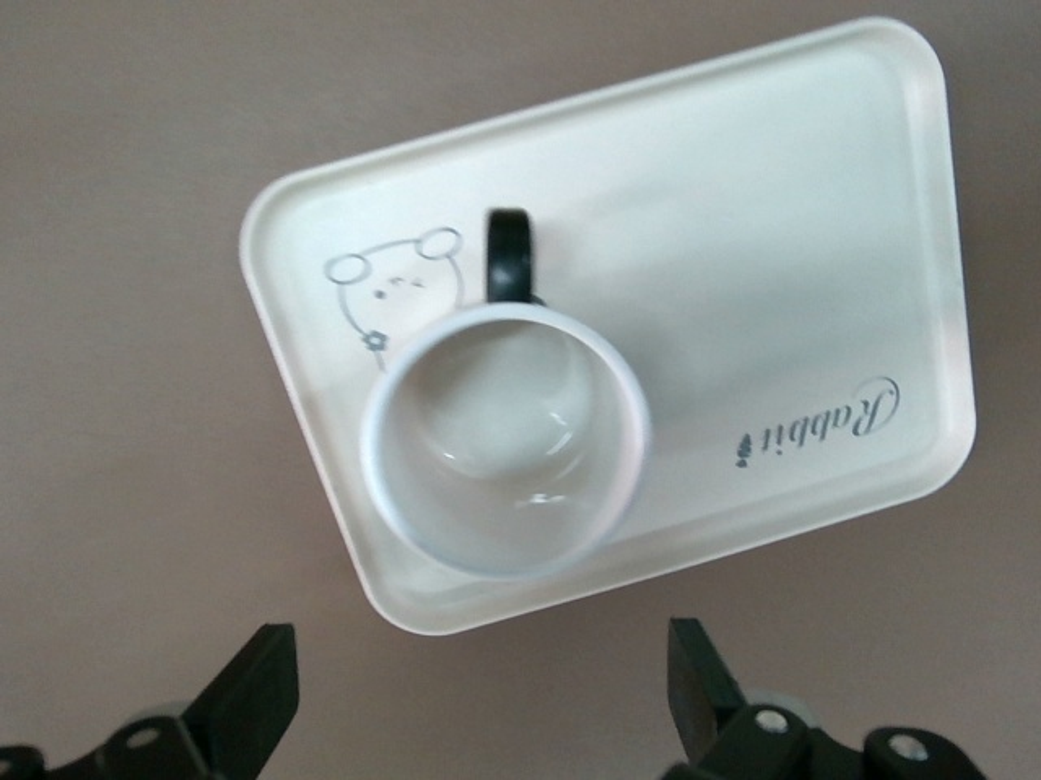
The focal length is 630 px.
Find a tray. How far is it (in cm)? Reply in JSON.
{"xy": [781, 244], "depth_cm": 28.6}
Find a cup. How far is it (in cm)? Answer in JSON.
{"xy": [506, 441], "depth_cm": 29.6}
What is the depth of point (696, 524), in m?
0.315
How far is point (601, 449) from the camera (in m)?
0.283
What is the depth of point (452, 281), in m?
0.277
